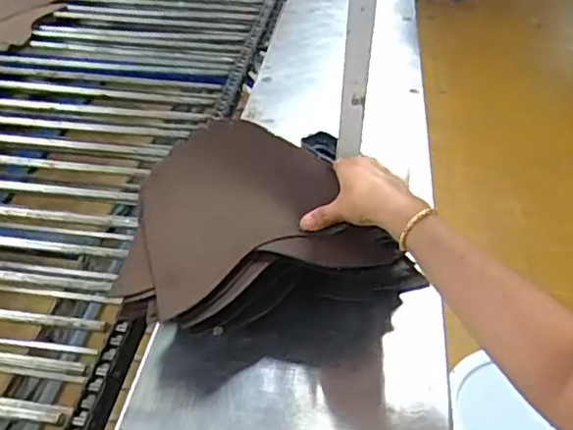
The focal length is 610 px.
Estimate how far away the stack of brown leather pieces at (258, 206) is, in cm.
65.4
